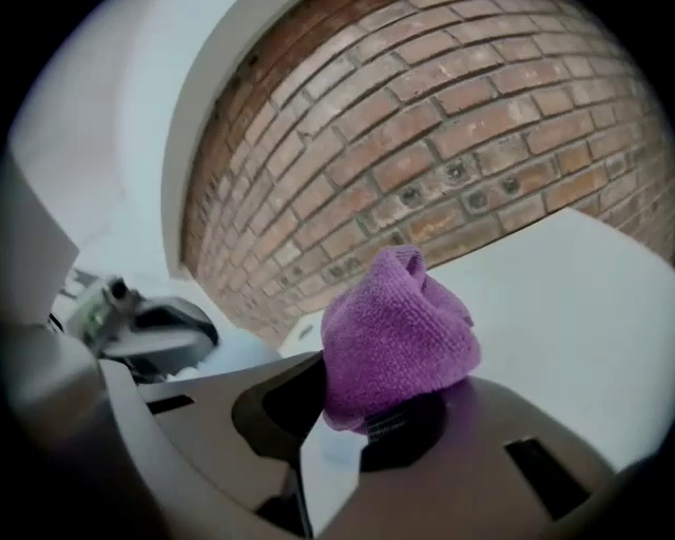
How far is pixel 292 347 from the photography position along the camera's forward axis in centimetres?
43.5

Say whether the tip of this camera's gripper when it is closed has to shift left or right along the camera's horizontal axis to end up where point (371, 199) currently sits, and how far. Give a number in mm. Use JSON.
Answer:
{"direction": "right", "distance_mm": 66}

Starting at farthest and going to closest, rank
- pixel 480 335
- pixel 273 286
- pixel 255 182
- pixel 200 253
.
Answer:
pixel 200 253 > pixel 273 286 > pixel 255 182 > pixel 480 335

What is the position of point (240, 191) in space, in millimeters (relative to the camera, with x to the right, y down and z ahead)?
(-295, -239, 393)

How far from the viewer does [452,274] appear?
0.266 m

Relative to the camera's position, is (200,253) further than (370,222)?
Yes

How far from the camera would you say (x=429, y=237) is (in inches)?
11.45

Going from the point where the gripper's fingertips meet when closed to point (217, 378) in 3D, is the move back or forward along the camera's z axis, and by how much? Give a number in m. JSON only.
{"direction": "back", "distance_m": 0.057}

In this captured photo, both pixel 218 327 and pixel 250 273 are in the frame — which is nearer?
pixel 250 273

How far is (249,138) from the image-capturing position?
300 millimetres

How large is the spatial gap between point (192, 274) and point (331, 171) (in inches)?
48.06

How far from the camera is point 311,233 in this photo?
38.4 cm

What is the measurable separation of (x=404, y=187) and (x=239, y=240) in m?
0.533

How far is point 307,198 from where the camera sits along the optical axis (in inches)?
13.40

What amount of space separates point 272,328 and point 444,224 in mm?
828

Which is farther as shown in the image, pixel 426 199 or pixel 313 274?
pixel 313 274

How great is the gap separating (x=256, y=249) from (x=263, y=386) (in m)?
0.519

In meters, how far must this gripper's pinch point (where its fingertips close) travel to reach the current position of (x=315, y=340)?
0.321

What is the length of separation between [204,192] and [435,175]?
0.720 meters

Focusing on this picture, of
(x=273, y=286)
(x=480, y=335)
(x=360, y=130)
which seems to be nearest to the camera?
(x=480, y=335)

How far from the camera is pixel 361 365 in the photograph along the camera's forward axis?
0.071 metres

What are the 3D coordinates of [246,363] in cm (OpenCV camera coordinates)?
(-7.0, 6.6, 9.7)

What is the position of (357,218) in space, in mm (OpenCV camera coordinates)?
(33, -114, 326)

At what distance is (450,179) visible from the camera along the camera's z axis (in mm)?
225

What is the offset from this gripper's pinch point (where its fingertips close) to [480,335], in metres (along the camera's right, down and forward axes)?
(0.181, 0.026, 0.048)

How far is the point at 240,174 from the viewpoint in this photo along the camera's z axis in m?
0.363

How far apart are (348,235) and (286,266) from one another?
233 millimetres
